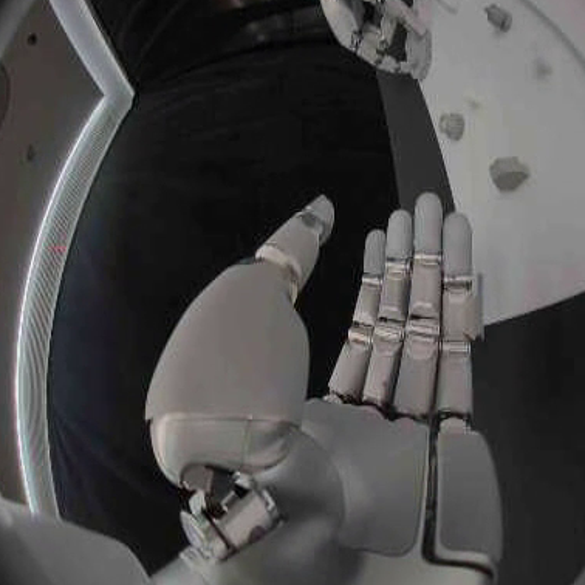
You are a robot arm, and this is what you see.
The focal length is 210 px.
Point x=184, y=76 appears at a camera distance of 48 inches.
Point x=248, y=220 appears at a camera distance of 33 inches.
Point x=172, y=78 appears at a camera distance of 49 inches.
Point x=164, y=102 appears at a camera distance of 45 inches.
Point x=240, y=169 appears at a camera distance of 36 inches.
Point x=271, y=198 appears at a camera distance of 34 inches.
